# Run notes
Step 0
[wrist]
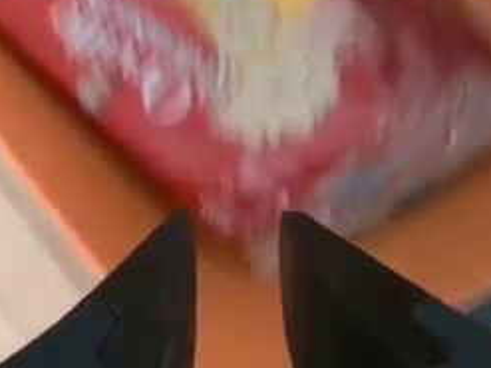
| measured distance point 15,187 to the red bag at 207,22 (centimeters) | 13 |
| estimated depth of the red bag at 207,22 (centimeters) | 21 |
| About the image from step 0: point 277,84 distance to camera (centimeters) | 22 |
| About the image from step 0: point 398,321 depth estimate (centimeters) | 7 |
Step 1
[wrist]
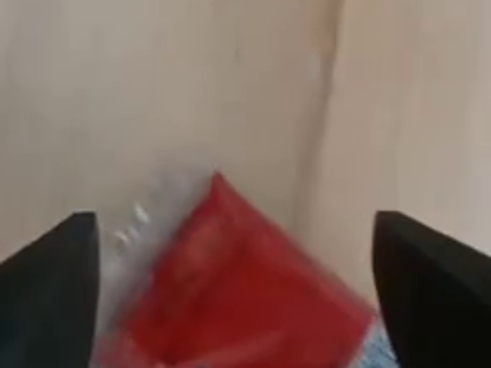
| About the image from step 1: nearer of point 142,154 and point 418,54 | point 142,154 |
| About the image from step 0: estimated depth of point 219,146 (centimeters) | 23 |
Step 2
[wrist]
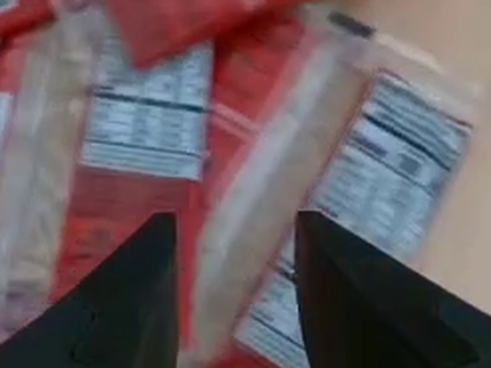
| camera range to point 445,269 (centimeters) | 23 |
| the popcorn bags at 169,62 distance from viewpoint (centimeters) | 22 |
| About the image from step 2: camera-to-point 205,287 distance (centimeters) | 20 |
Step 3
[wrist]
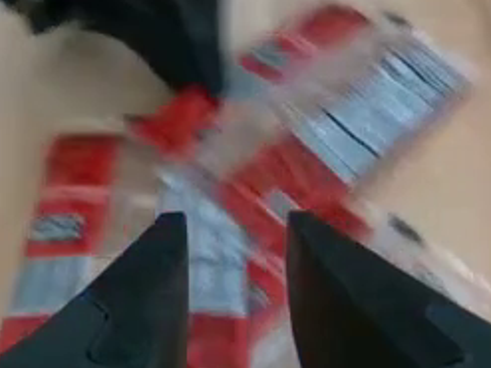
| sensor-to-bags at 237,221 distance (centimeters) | 30 |
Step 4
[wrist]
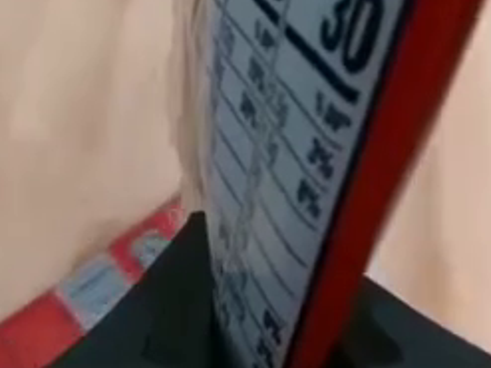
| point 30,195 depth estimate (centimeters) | 31 |
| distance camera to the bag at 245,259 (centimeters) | 7 |
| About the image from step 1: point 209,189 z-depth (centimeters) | 15 |
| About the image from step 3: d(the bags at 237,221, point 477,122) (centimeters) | 15 |
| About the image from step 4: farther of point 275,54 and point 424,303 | point 424,303 |
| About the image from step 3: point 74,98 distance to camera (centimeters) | 37 |
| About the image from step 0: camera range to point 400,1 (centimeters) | 21 |
